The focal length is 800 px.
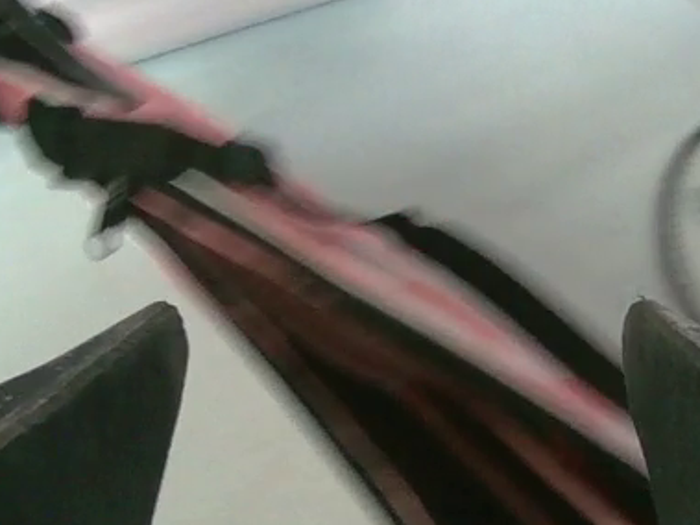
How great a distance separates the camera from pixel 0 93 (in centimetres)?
27.1

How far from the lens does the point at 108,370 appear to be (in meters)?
0.115

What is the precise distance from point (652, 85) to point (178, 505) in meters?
0.426

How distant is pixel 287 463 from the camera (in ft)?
1.292

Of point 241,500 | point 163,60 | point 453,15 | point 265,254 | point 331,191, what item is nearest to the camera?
point 265,254

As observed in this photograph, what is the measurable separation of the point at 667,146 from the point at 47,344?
405mm

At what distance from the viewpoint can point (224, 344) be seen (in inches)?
16.86

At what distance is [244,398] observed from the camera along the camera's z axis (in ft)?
1.351

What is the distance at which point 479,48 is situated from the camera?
57.2cm

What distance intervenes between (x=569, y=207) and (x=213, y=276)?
0.303 metres

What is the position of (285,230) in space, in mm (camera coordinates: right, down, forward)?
(-20, -10, 252)

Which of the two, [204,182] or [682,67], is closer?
[204,182]

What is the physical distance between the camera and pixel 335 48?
1.844 feet

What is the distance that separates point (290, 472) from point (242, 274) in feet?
0.562

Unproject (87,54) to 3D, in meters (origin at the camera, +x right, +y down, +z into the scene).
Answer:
(-0.101, -0.081, 0.311)

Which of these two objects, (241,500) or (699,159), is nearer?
(241,500)

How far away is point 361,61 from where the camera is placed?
0.557m

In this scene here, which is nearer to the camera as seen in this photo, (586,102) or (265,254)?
(265,254)

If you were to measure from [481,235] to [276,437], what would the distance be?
0.565 feet

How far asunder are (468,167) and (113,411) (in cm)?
41.4

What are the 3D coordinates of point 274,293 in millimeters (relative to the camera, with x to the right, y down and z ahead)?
(-23, 9, 250)

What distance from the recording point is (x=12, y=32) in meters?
0.272

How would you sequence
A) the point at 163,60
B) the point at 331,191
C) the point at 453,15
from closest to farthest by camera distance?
the point at 331,191 < the point at 163,60 < the point at 453,15
